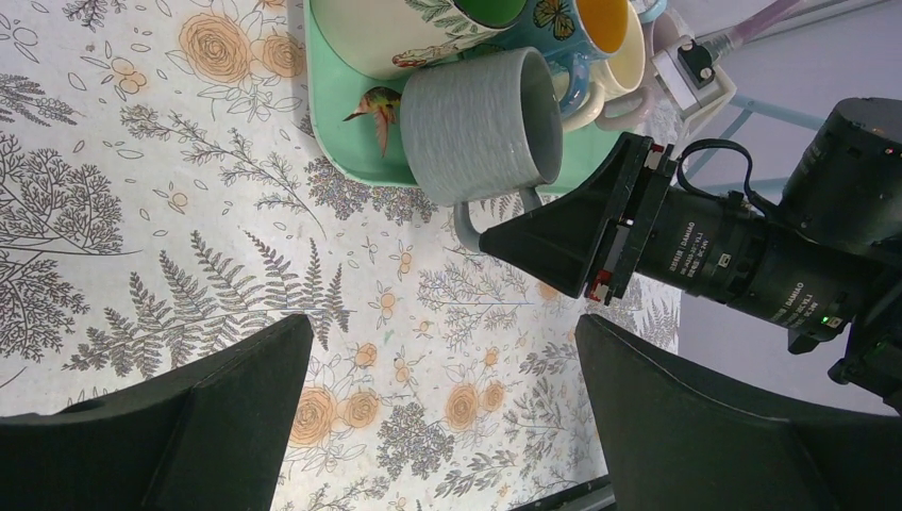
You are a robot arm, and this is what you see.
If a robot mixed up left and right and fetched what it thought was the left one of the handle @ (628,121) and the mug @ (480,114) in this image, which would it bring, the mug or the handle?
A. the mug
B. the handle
B.
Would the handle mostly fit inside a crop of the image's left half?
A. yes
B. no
B.
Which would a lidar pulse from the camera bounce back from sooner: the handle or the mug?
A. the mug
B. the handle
A.
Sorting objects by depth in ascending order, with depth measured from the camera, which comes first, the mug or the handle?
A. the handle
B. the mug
B.
